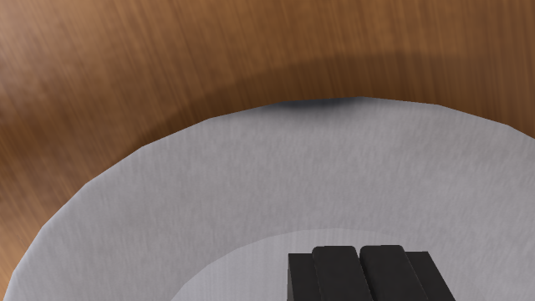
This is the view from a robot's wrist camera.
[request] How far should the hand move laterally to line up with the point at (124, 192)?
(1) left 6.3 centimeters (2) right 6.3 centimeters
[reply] (1)
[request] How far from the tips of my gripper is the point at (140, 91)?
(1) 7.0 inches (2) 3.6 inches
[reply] (2)
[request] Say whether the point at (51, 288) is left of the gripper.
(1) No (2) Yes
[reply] (2)
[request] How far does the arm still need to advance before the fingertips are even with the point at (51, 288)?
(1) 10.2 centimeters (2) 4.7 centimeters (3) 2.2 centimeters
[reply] (2)
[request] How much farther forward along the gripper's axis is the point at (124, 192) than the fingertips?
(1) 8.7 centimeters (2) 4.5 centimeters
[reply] (2)
